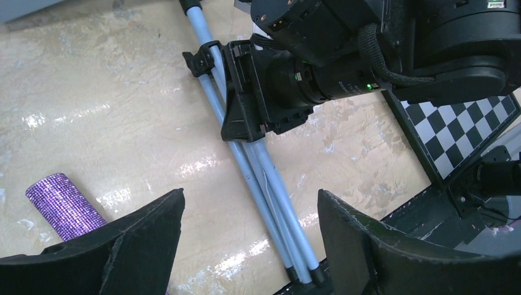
end effector lateral offset to the legs located at (264,184): 0.8 cm to the right
the legs located at (264,184) distance along gripper axis: 10.7 cm
